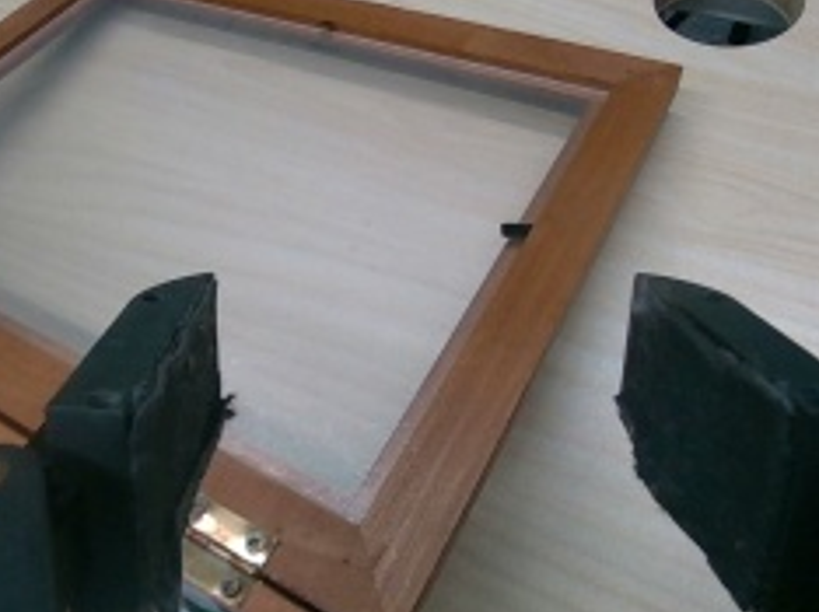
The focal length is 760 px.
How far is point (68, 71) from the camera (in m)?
0.326
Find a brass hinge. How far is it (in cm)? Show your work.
Position in the image: (225, 547)
Endpoints: (203, 587), (239, 515)
Apparent span = √((239 − 203)² + (587 − 515)²) = 80 px
Actual span ≈ 1.5 cm
Distance from the camera = focal length × actual span / apparent span = 760 × 1.5 / 80 = 14.2 cm
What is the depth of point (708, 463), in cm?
7.7
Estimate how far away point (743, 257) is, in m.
0.220
